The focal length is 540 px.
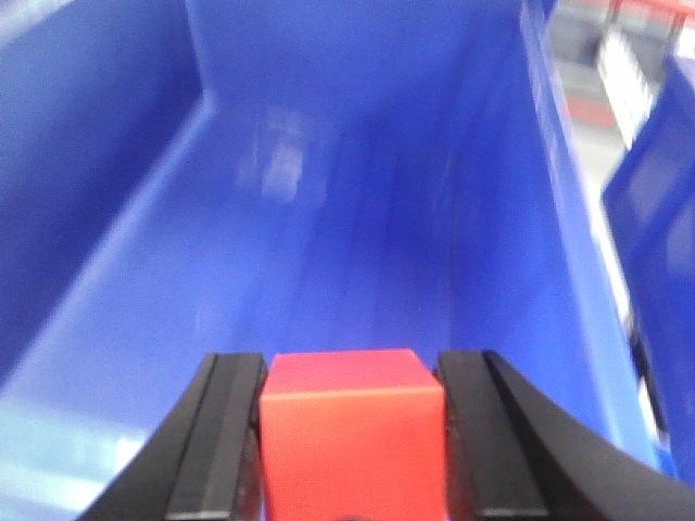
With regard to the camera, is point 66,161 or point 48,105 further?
point 66,161

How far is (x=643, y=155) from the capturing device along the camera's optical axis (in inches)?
21.05

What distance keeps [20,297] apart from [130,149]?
0.179 meters

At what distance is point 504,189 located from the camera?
398 millimetres

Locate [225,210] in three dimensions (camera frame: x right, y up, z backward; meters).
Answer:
(-0.111, 0.030, -0.490)

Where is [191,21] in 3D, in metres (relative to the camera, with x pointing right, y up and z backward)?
(-0.157, 0.224, -0.547)

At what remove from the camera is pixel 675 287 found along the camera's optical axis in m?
0.433

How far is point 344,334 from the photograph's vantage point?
1.360 feet

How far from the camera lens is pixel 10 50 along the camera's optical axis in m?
0.324

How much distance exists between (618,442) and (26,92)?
377 mm

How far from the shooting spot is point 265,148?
56.5 centimetres

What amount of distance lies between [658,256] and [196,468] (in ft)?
1.603

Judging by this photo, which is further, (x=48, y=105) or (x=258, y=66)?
(x=258, y=66)

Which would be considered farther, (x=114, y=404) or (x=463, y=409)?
(x=114, y=404)

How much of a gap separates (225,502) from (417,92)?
0.529m

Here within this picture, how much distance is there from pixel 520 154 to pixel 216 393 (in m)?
0.333

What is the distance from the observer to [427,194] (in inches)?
21.78

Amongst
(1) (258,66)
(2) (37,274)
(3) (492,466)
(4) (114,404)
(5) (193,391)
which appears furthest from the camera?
(1) (258,66)

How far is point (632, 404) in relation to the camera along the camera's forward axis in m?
0.206

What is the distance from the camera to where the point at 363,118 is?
586 mm

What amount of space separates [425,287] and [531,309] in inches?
6.84

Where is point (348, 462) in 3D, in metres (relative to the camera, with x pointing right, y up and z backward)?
(0.000, -0.039, -0.095)

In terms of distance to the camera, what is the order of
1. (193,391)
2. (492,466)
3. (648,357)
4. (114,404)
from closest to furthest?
(492,466), (193,391), (114,404), (648,357)
